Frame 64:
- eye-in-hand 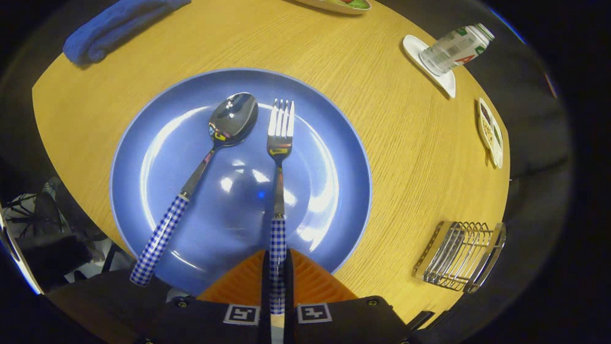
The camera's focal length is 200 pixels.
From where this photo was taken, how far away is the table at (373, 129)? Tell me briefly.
187 mm.
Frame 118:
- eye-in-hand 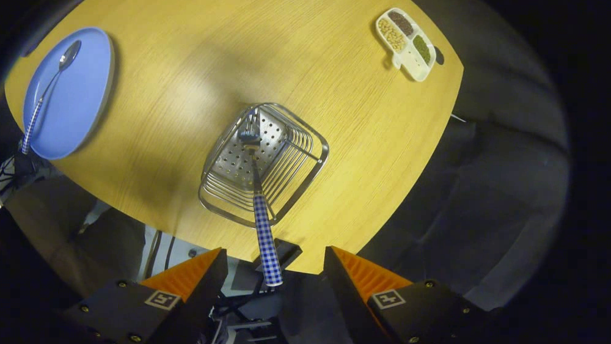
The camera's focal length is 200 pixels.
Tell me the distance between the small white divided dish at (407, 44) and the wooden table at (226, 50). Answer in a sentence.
My estimate is 309 mm.
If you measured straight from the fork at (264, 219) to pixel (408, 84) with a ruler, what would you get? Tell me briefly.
~338 mm
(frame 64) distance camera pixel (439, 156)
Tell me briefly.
About 213 mm.
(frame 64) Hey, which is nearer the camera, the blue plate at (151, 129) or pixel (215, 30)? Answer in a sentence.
Pretty sure it's the blue plate at (151, 129).
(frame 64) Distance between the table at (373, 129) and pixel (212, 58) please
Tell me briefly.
Just about 188 mm.
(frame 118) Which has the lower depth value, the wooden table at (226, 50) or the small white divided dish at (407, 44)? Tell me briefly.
the wooden table
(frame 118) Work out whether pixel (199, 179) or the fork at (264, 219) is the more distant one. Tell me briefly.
Looks like pixel (199, 179).
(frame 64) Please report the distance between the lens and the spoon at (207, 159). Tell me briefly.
Roughly 142 mm.
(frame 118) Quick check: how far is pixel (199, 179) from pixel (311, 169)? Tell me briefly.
Approximately 150 mm.
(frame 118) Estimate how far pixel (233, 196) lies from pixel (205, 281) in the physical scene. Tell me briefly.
approx 166 mm
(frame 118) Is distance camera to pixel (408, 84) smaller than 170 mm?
no
